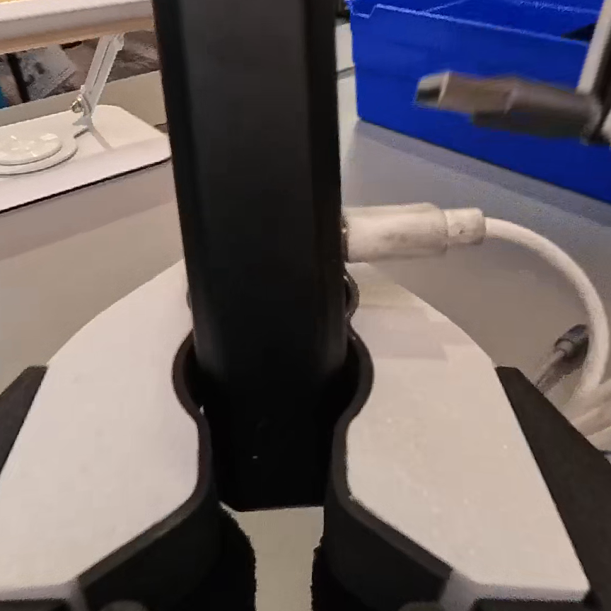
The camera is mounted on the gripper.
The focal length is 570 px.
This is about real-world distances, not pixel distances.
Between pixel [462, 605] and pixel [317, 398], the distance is 36 mm.
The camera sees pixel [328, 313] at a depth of 86 mm.
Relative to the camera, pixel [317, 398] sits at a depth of 91 mm.
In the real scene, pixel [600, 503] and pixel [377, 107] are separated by 497 mm, point to point.
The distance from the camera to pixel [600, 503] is 72 mm.
